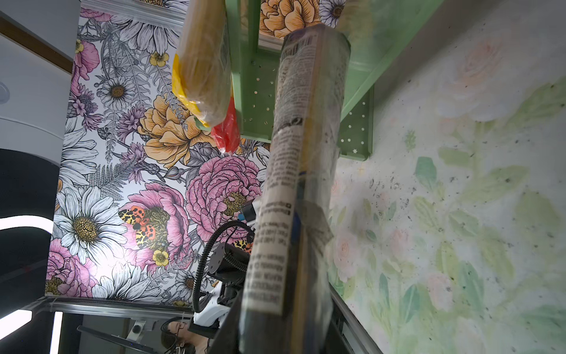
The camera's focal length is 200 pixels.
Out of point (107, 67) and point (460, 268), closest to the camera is point (460, 268).
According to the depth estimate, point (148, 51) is 28.8 in from the camera.
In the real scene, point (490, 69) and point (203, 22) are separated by 11.6 in, point to point.
